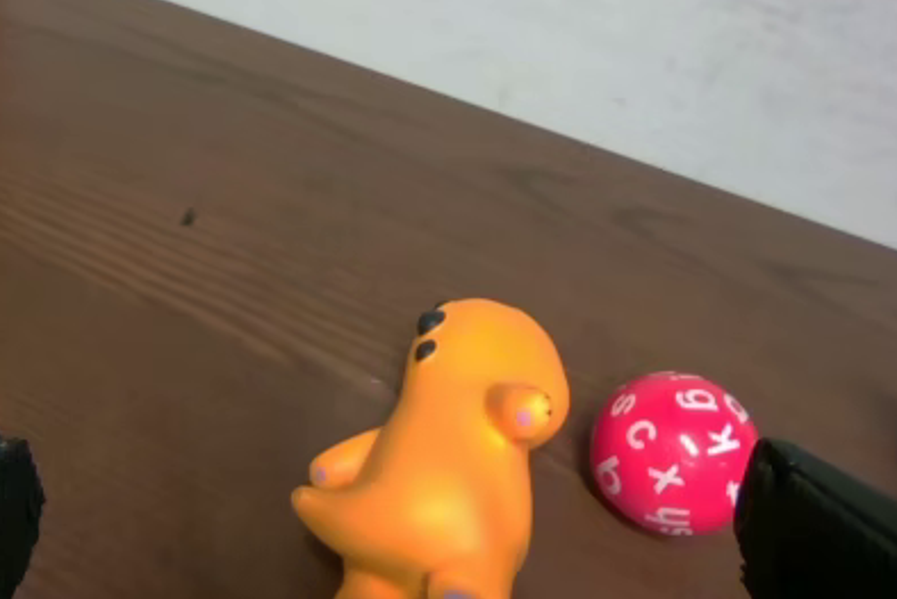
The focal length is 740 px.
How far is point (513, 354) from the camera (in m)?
0.285
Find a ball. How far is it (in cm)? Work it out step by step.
Position in the image: (677, 436)
Opposite edges: (645, 528), (693, 376)
Size in pixels = sqrt((693 - 645)^2 + (528 - 376)^2) = 159 px
Real size: about 6.3 cm
Distance = focal length * real size / size in pixels = 740 * 6.3 / 159 = 29.3 cm
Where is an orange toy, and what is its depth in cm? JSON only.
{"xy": [413, 502], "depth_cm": 22.1}
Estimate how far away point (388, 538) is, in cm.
21.9
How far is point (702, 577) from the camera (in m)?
0.291
